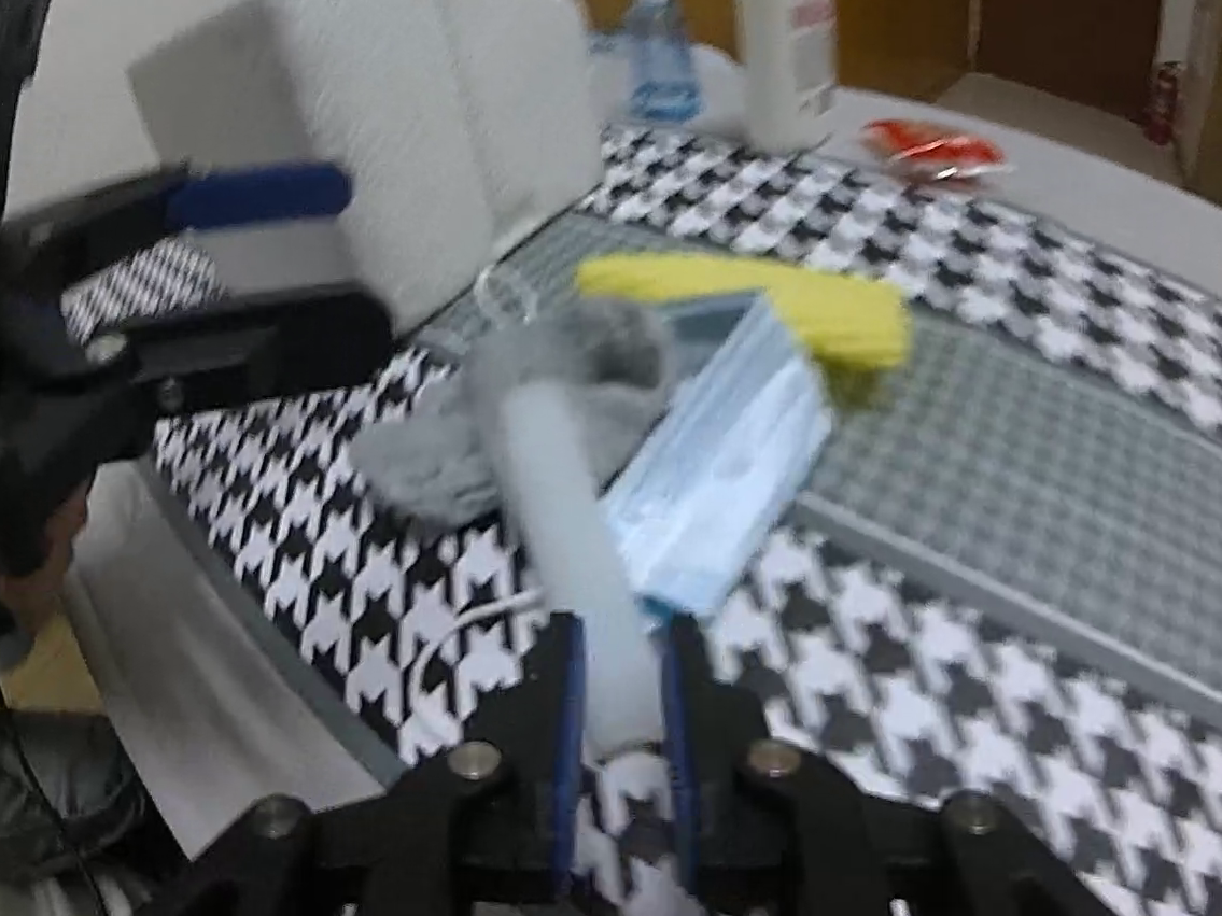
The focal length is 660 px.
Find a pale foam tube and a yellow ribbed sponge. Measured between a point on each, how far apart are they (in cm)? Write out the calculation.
Pale foam tube: pixel (538, 456), depth ≈ 17.6 cm
Yellow ribbed sponge: pixel (855, 325), depth ≈ 20.0 cm
Offset across the image ≈ 10.6 cm
Depth offset = 20.0 − 17.6 = 2.4 cm
Straight-line distance = √(offset across the image² + depth offset²) = √(10.6² + 2.4²) = 10.9 cm
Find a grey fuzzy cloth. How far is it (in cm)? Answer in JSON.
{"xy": [424, 466], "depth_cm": 19.3}
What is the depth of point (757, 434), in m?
0.181
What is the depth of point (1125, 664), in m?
0.135
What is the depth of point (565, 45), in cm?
28.1
